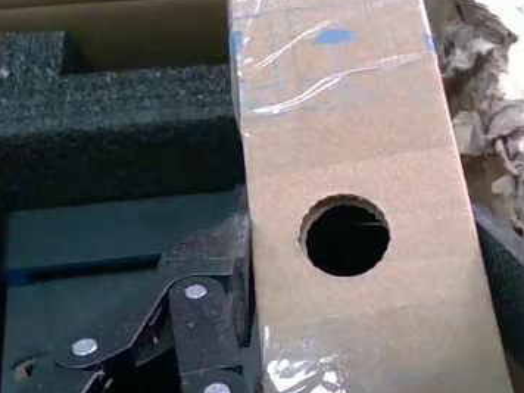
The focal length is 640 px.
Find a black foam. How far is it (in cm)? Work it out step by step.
Pixel: (27, 140)
Opposite edges: (18, 42), (72, 205)
Apparent size = √((72 - 18)² + (205 - 42)²) = 172 px
Actual size ≈ 10.5 cm
Distance from the camera = focal length · actual size / apparent size = 640 · 10.5 / 172 = 39.1 cm
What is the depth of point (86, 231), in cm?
42.3
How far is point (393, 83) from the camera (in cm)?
15.9
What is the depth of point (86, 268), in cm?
42.5
